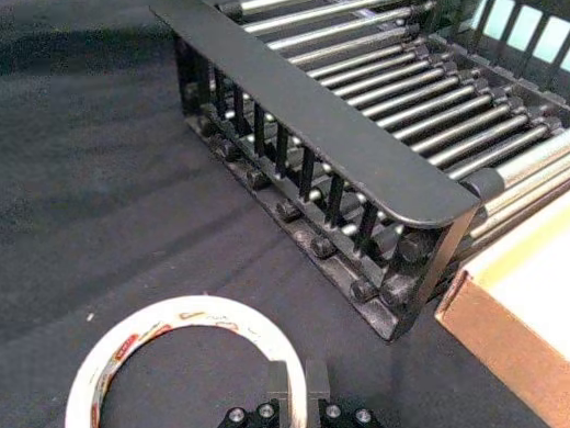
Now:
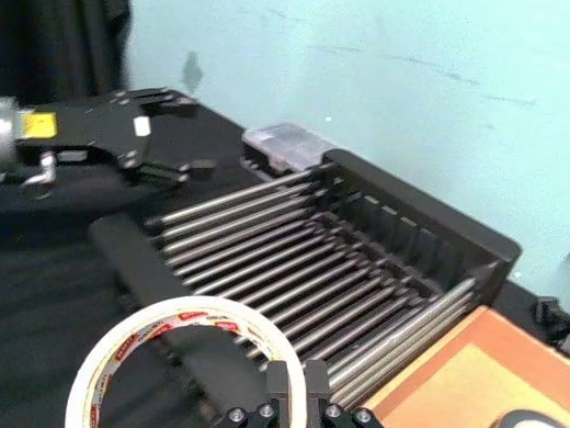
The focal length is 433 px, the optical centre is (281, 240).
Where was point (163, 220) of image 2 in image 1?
[242, 6]
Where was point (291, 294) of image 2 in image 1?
[396, 118]
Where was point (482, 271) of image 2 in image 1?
out of view
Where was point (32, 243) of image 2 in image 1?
[82, 65]
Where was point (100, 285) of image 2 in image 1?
[162, 108]
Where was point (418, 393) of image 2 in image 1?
[565, 233]
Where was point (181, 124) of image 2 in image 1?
out of view
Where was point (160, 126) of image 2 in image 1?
out of view
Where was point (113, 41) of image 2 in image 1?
out of view
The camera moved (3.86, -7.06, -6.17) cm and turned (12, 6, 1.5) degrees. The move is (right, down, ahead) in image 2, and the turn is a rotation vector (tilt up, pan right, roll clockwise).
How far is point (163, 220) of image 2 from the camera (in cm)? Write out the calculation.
Match in image 1: (242, 6)
Lens distortion: small
Corrected for the turn = (242, 6) rotated by (-12, -6, -1.5) degrees = (196, 112)
Shift in y = 112 - 220 = -108 px
Pixels from centre = 112 - 240 = -128 px
Depth = (focal length × move down - pixels from centre × move ahead) / shift = (433 × (-7.06) - (-128) × (-6.17)) / (-108) = (-3056.98 - 789.76) / (-108) = -3846.74 / (-108) = 35.6 cm
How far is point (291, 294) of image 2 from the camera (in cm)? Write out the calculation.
Match in image 1: (396, 118)
Lens distortion: small
Corrected for the turn = (396, 118) rotated by (-12, -6, -1.5) degrees = (343, 211)
Shift in y = 211 - 294 = -83 px
Pixels from centre = 211 - 240 = -29 px
Depth = (focal length × move down - pixels from centre × move ahead) / shift = (433 × (-7.06) - (-29) × (-6.17)) / (-83) = (-3056.98 - 178.93) / (-83) = -3235.91 / (-83) = 39.0 cm
